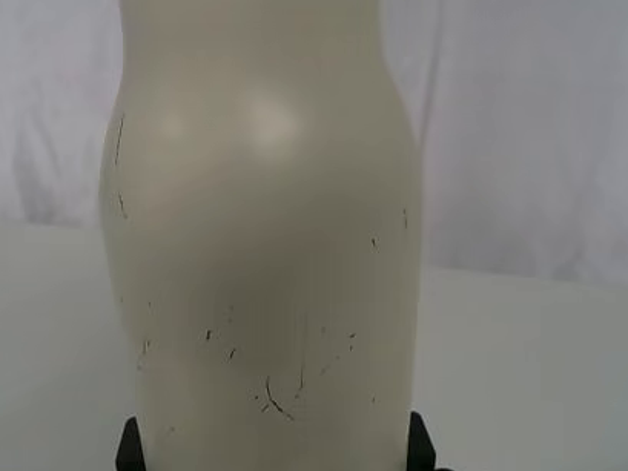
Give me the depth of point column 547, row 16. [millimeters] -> around 442 mm
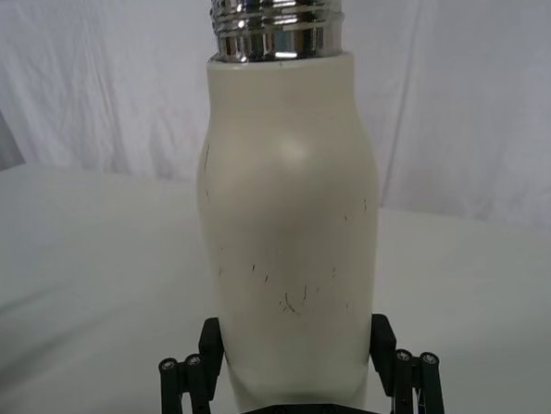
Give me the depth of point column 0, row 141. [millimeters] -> around 877 mm
